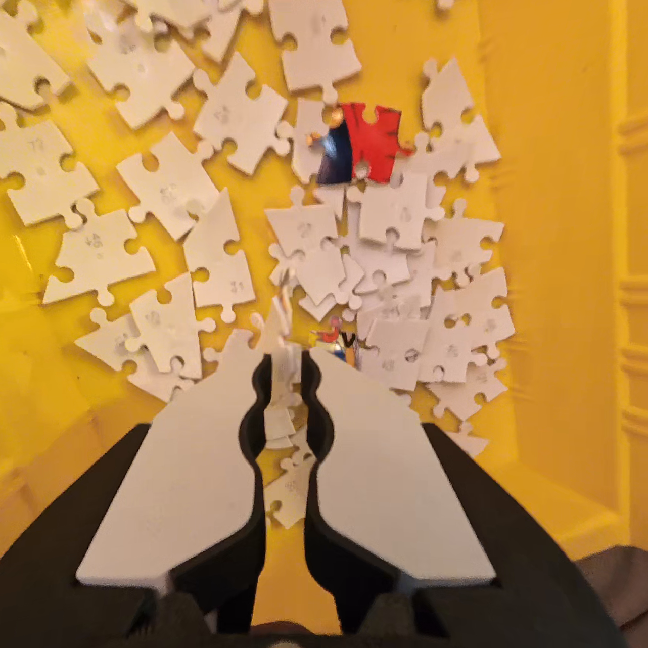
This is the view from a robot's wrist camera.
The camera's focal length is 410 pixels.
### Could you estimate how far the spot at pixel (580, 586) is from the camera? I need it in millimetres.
about 59 millimetres

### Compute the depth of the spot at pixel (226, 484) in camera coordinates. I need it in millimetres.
about 73 millimetres

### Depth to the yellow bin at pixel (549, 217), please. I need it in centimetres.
about 16.7 centimetres

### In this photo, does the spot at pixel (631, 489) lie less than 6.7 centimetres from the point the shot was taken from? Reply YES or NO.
NO

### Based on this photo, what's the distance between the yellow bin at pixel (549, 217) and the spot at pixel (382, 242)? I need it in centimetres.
about 6.0 centimetres

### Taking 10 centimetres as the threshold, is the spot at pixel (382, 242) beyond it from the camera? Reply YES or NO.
YES

